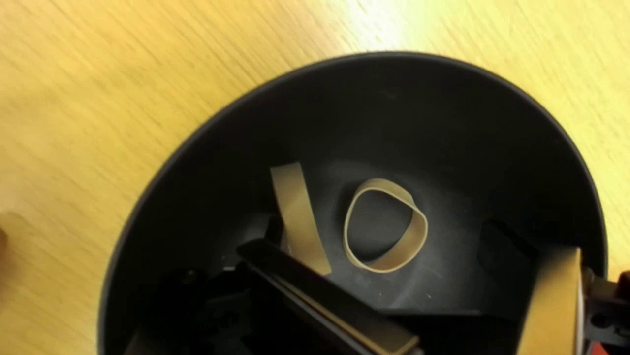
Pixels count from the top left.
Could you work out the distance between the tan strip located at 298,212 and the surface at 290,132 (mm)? 40
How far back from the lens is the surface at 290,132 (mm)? 143
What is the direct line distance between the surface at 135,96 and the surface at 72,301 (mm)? 97
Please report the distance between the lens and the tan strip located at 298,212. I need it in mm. 165
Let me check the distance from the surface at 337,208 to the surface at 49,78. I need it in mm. 132
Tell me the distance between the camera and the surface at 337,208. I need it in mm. 177
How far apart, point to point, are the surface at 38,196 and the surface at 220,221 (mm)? 76
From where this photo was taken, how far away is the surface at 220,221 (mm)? 154
